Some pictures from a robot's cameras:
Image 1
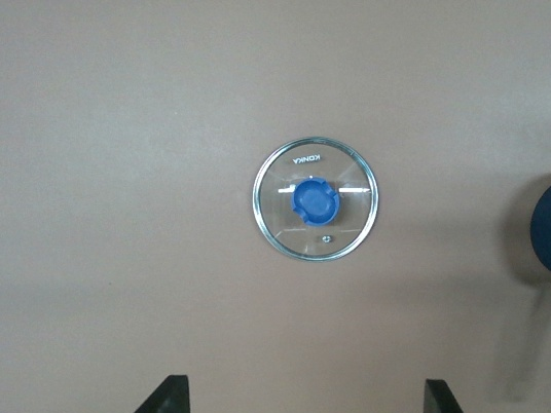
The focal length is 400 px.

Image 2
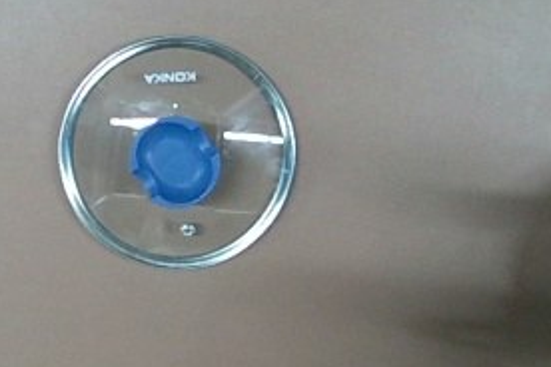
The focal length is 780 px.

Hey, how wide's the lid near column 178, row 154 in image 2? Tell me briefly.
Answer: The lid near column 178, row 154 in image 2: about 17.3 centimeters.
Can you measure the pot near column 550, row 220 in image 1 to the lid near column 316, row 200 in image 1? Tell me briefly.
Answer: It's about 30.9 centimeters.
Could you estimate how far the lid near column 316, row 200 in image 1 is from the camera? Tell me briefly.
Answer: Depth: 50.6 centimeters.
